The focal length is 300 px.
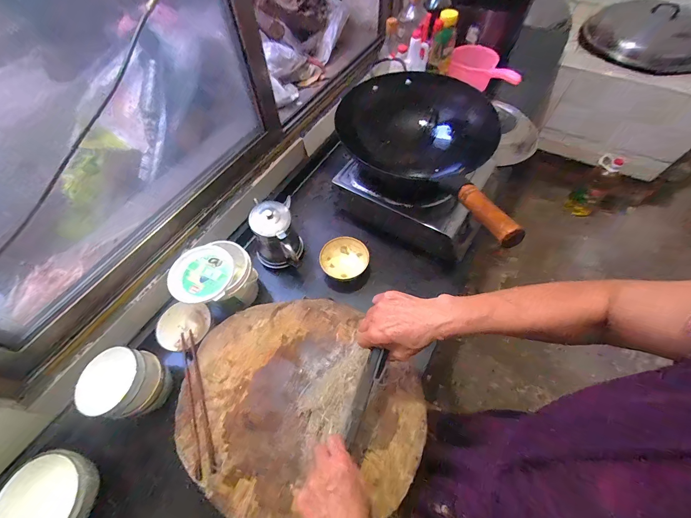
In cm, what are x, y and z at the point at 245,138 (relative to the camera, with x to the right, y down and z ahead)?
(-26.8, -31.9, 79.1)

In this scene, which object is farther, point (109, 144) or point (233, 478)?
point (109, 144)

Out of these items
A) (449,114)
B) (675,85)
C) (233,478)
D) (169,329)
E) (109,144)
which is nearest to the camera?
(233,478)

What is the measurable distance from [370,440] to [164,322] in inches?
18.87

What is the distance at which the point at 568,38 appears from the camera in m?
1.485

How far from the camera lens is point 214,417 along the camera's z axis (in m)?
0.505

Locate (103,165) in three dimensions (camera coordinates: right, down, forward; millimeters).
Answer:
(-660, -254, 808)

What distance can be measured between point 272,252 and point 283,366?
10.68 inches

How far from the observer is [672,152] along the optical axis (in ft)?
4.760

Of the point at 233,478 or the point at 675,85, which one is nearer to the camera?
the point at 233,478

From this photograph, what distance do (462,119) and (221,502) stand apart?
0.900 meters

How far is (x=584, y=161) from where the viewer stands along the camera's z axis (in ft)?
5.023

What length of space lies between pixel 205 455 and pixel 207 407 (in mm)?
70

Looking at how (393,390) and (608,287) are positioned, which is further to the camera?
(393,390)

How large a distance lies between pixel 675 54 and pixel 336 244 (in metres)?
1.943

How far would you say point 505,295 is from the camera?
0.388 meters

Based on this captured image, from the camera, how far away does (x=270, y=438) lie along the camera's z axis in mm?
489

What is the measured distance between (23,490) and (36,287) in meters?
0.348

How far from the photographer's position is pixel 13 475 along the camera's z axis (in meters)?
0.463

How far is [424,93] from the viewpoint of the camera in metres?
0.727

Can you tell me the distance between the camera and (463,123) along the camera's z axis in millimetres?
742

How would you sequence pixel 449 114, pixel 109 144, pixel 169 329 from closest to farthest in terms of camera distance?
pixel 169 329 → pixel 449 114 → pixel 109 144

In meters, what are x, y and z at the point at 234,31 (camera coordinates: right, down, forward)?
(-0.221, -0.452, 0.591)
